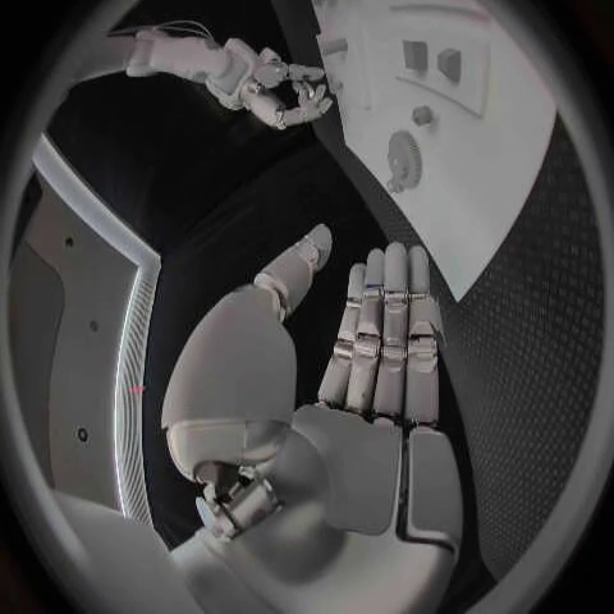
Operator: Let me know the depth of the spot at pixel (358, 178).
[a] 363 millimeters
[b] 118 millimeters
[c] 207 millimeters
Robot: [a]
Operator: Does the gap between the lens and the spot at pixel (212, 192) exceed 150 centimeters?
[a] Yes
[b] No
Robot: [b]
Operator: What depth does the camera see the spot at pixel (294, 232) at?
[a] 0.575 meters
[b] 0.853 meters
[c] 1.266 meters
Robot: [b]
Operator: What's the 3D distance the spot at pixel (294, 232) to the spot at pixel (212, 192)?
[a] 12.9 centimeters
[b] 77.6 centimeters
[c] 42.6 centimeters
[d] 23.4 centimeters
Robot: [b]
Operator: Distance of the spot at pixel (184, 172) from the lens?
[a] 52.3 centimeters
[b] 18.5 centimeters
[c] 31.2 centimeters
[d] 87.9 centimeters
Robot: [d]
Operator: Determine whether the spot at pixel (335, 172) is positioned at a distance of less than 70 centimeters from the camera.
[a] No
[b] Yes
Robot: [a]
